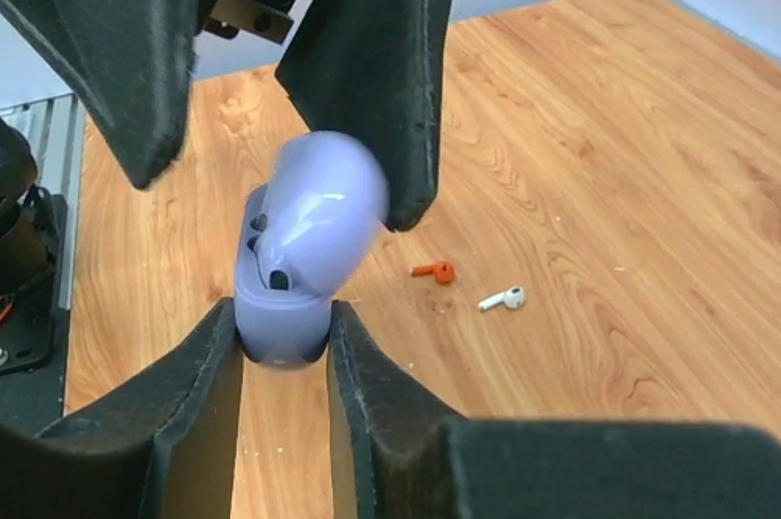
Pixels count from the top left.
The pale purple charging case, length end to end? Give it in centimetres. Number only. 5.1
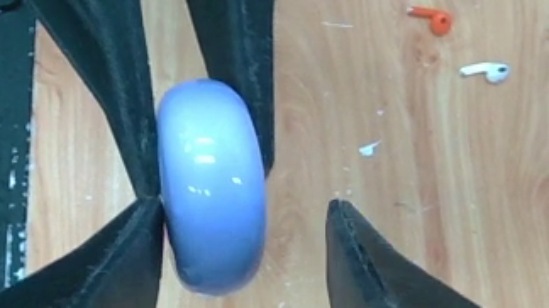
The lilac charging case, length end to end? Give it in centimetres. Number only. 4.7
